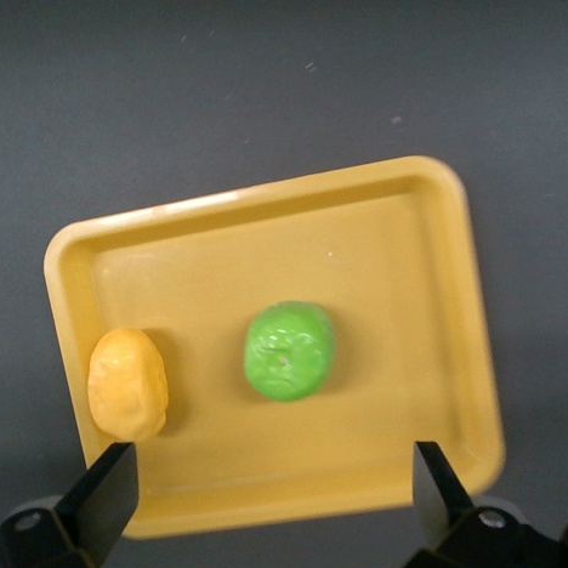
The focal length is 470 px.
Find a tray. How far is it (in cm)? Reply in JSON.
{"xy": [368, 242], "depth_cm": 36.9}
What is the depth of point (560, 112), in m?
0.354
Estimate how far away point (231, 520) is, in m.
0.370
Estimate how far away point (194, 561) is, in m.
0.400
